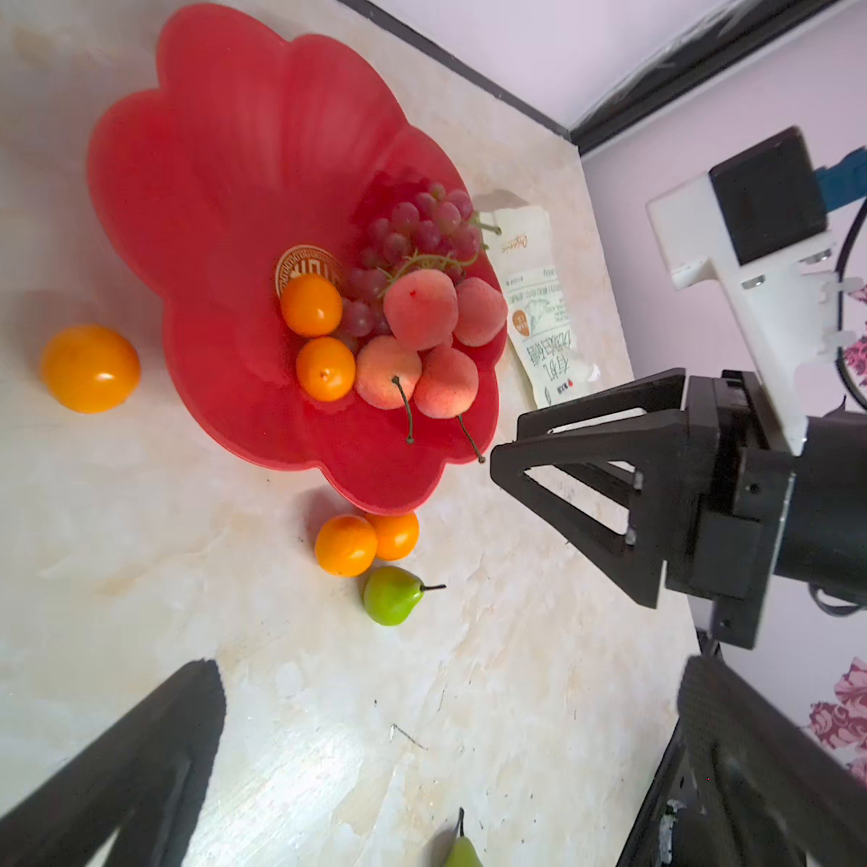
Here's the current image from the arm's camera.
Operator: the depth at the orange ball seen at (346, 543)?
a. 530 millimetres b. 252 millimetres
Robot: b
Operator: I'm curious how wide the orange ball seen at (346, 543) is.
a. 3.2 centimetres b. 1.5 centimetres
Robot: a
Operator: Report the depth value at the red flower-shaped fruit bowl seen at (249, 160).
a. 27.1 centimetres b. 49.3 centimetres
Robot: a
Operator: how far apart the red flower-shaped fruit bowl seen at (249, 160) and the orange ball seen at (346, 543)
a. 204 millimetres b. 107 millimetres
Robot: a
